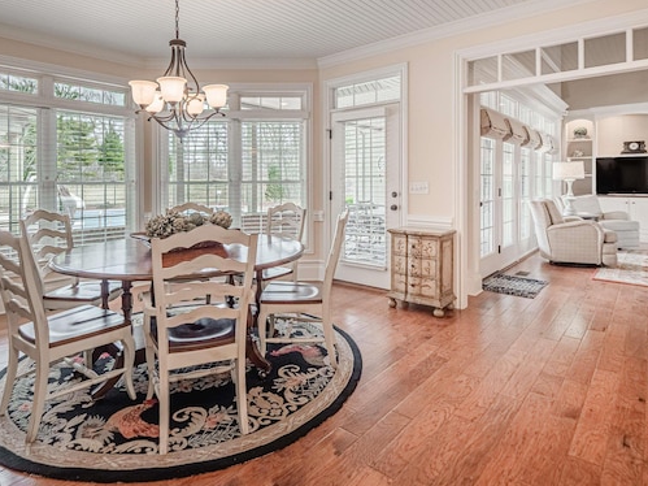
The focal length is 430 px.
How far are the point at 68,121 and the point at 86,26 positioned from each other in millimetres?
1049

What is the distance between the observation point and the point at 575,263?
250 inches

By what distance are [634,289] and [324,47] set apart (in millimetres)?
4530

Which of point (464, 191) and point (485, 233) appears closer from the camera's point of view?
point (464, 191)

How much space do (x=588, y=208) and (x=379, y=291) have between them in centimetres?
547

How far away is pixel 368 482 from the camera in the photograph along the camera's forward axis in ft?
5.98

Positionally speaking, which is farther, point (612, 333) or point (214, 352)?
point (612, 333)

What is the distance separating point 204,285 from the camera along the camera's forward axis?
2042mm

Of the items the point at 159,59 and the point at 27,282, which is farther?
the point at 159,59

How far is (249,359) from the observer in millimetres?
2850

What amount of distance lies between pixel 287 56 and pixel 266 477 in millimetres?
4586

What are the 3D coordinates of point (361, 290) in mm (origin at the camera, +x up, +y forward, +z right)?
(-558, 5089, 446)

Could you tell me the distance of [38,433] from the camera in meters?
2.16

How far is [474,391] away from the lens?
2.59 metres

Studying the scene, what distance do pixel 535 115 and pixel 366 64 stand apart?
13.8 ft

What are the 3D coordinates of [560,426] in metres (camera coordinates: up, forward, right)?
(-0.93, 2.21, 1.20)

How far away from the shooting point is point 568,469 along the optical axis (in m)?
1.89

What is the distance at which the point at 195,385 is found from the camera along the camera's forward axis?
105 inches

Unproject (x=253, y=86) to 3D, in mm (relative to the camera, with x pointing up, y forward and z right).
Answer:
(1954, 5239, -876)

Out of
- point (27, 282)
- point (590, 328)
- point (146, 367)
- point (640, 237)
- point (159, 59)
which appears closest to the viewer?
point (27, 282)

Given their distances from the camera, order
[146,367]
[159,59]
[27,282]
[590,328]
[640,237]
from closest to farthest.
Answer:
1. [27,282]
2. [146,367]
3. [590,328]
4. [159,59]
5. [640,237]

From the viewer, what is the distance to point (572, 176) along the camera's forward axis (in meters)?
7.81

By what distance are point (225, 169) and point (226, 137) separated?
41 centimetres
